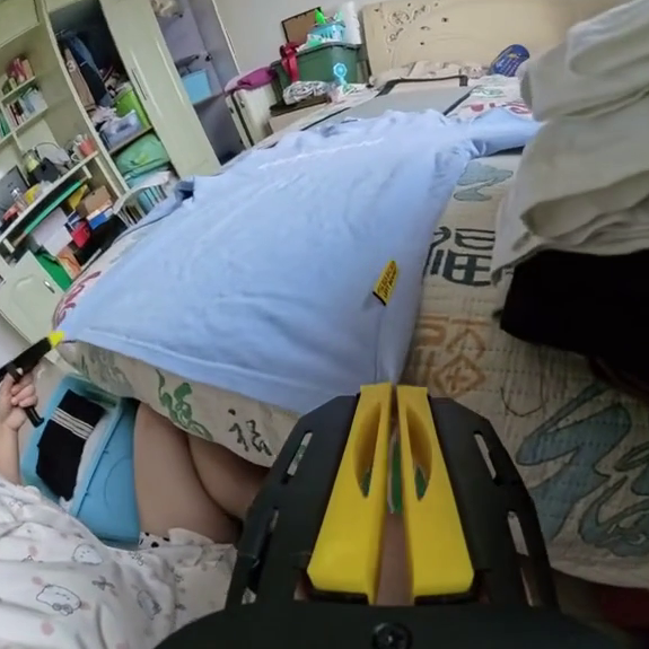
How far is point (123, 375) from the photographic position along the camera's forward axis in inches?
24.52

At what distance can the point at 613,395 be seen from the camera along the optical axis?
0.564 feet

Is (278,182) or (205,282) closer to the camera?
(205,282)

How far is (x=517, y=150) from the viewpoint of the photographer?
0.511 meters

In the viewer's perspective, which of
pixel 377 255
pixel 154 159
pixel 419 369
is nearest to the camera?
pixel 419 369

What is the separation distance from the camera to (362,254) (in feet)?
1.250

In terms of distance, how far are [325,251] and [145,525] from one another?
0.712 m

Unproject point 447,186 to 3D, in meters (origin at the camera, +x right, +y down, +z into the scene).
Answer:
(0.178, -0.222, 0.461)

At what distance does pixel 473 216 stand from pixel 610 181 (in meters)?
0.314

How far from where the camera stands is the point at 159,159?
9.358 feet

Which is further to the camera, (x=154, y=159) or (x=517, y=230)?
(x=154, y=159)

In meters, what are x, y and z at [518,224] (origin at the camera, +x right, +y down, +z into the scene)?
(0.105, -0.062, 0.158)

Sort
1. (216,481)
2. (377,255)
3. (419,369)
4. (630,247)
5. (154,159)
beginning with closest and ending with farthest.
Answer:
(630,247) → (419,369) → (377,255) → (216,481) → (154,159)

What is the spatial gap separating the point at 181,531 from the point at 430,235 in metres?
0.726

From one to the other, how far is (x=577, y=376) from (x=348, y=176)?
0.487m

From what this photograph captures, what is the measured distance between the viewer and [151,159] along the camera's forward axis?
279.6 cm

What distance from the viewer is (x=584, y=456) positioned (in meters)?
0.172

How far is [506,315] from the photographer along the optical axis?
19.8 centimetres

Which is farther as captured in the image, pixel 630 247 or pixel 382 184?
pixel 382 184

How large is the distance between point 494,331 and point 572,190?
0.535ft

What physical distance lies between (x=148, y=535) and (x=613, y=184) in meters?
0.885

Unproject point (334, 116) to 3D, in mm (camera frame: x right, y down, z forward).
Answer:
(0, -926, 1313)

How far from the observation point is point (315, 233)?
436 millimetres
